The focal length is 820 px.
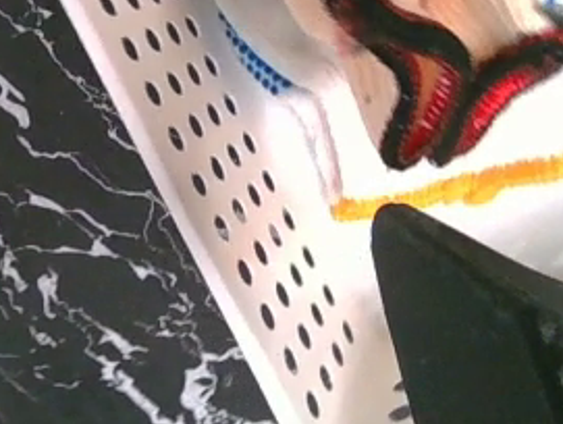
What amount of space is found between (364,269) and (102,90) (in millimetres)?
121

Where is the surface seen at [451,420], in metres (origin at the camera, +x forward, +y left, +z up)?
(0.124, -0.023, -0.029)

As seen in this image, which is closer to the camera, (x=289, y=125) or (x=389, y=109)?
(x=389, y=109)

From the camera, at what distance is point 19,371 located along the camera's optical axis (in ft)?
1.228

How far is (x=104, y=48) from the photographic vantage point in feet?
0.726

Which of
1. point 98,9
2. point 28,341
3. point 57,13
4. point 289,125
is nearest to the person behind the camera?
point 98,9

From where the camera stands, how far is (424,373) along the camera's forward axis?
0.134 m

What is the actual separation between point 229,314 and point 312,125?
7.6cm

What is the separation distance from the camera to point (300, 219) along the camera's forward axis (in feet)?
0.964

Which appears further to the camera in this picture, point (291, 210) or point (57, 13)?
point (57, 13)

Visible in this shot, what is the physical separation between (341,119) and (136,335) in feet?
0.457

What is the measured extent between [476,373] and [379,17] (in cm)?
9.8

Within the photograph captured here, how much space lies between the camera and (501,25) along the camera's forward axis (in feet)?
0.591

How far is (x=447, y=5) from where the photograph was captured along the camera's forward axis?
0.619 feet

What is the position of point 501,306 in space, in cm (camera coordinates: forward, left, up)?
(10.6, -2.6, -1.1)

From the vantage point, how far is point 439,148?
201 millimetres

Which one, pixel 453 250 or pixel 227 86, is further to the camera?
pixel 227 86

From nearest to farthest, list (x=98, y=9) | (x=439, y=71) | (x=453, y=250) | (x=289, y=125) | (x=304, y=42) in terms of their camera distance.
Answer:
(x=453, y=250) < (x=439, y=71) < (x=98, y=9) < (x=304, y=42) < (x=289, y=125)

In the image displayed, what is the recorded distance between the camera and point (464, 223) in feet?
0.940

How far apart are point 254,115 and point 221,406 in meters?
0.130

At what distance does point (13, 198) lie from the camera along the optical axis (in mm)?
345

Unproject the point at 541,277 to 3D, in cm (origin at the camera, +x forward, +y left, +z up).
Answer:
(11.5, -3.3, -0.8)
